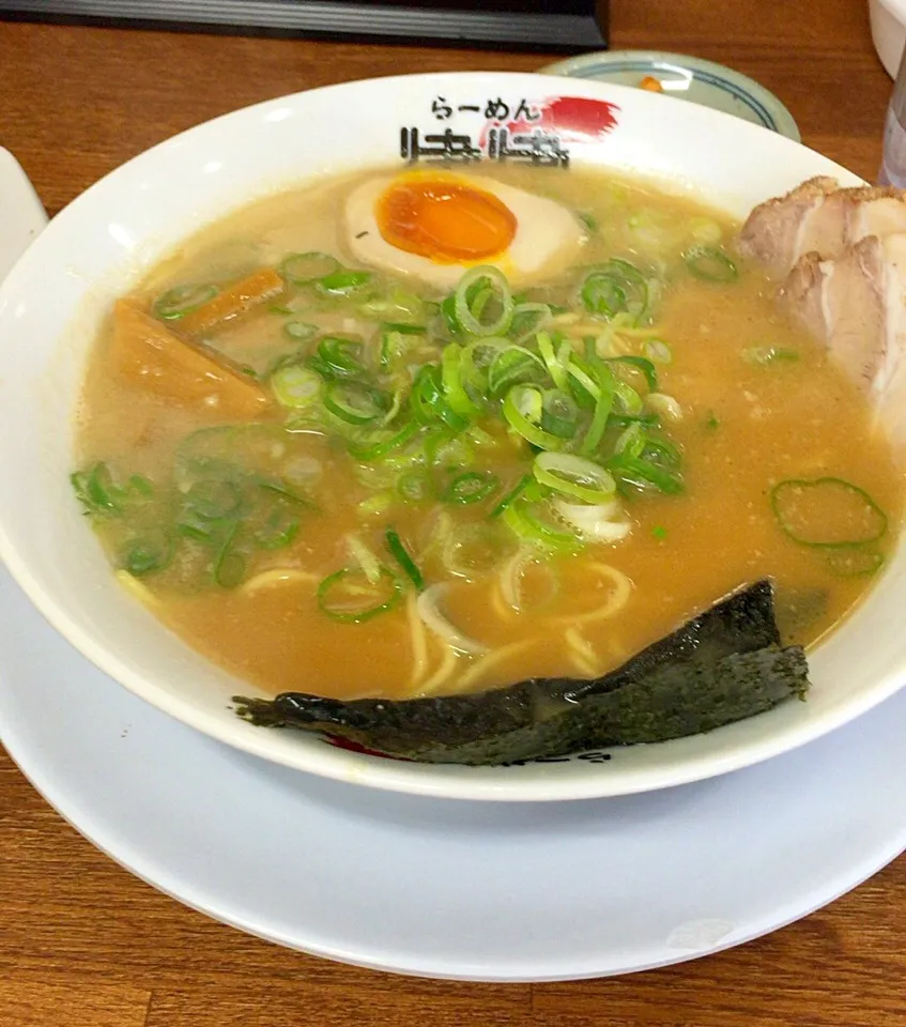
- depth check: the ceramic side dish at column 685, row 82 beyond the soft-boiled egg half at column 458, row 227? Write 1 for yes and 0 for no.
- 1
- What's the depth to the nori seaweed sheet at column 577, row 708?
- Approx. 26.0 cm.
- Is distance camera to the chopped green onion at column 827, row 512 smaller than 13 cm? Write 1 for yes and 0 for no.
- 0
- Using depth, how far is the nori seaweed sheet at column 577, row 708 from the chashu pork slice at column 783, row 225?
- Approx. 15.6 cm.
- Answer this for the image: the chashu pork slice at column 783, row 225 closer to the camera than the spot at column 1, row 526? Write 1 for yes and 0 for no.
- 0
